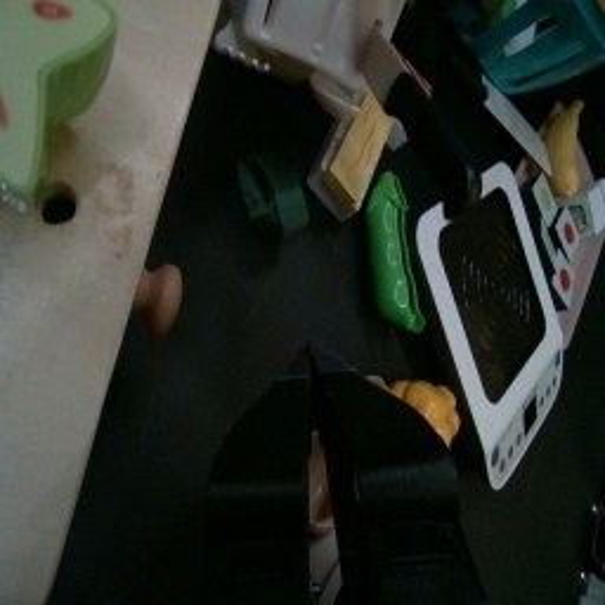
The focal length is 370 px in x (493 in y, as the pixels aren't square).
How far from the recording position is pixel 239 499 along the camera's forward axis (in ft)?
0.23

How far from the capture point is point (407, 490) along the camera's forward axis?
71 millimetres

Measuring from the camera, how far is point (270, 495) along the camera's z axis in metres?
0.07

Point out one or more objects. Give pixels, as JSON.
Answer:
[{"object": "green pea pod", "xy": [393, 249]}]

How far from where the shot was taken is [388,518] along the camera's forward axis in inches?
2.77

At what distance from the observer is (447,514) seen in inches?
2.80

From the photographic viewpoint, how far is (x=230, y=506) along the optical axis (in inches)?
2.72
